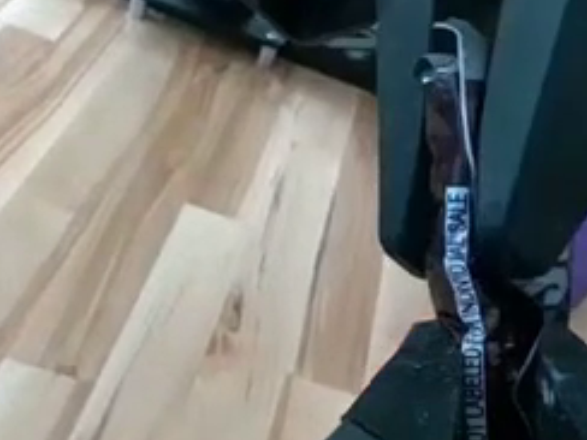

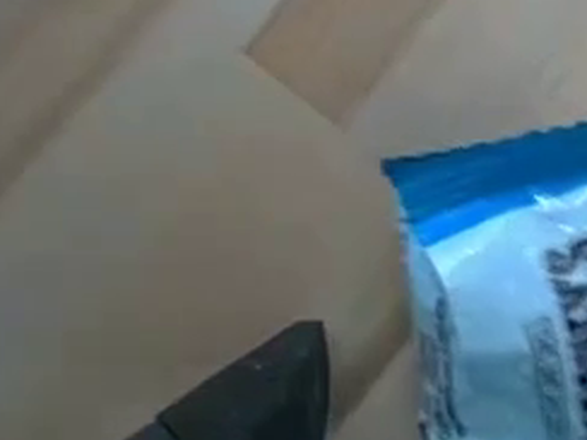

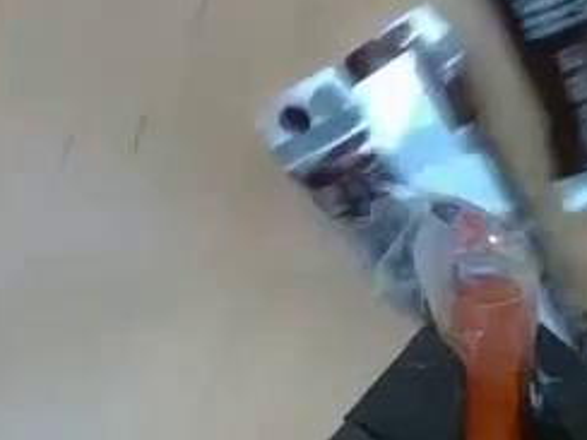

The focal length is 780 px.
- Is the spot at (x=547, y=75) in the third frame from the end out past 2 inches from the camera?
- yes
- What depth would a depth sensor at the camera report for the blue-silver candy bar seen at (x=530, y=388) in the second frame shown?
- The blue-silver candy bar seen at (x=530, y=388) in the second frame shown sits about 3.9 inches away.
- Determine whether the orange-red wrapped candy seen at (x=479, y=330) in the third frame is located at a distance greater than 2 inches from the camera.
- yes
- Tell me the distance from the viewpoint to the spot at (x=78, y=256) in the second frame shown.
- Somewhere near 4.1 inches.
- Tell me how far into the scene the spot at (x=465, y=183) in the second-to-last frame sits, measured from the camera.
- I'd estimate 3.6 inches.
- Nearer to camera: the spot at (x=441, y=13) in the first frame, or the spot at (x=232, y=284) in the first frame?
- the spot at (x=441, y=13) in the first frame
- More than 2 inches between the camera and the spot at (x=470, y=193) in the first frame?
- yes
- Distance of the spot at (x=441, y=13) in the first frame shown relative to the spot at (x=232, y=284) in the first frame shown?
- Looks like 14.4 inches.
